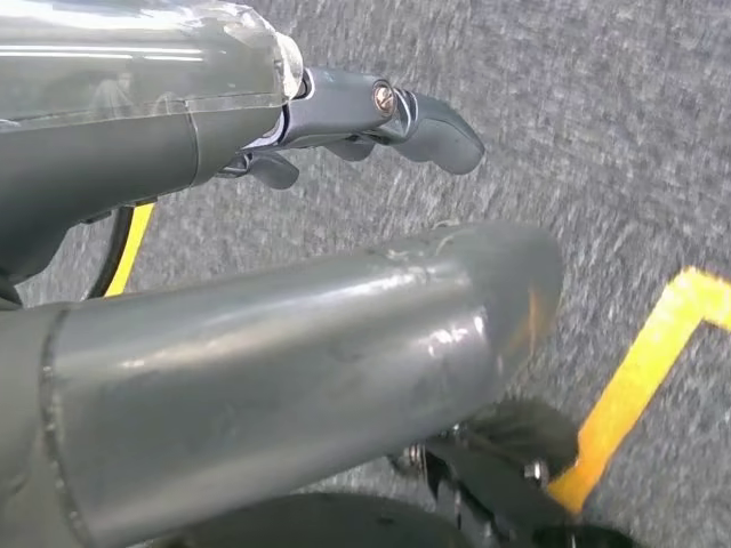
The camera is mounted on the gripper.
> Could you estimate how far the surface at (509, 146) is from the camera?
(A) 64.9 cm (B) 217.9 cm (C) 118.9 cm (D) 399.3 cm
A
> depth of the surface at (500, 178)
(A) 19.4 cm (B) 35.5 cm (C) 65.3 cm
C
> Judging from the image, how far is the surface at (697, 177) from the surface at (579, 210)?
(A) 13.1 cm (B) 27.1 cm
A
> How far away does the surface at (572, 183) sit from the point where this was shot?
(A) 62.5 cm (B) 31.6 cm (C) 87.8 cm (D) 44.4 cm
A
> The surface at (697, 177): more than 27 cm from the lens or not?
(A) No (B) Yes
B
> What's the distance to the surface at (523, 120) from the camera position?
(A) 255.5 cm (B) 64.2 cm (C) 128.1 cm (D) 32.2 cm
B
> Tell me the distance between the camera and the surface at (695, 191).
(A) 84.9 cm (B) 58.3 cm
B
> How far is the surface at (572, 183) to the surface at (695, 191)?
(A) 13.3 cm (B) 28.8 cm (C) 6.2 cm
A
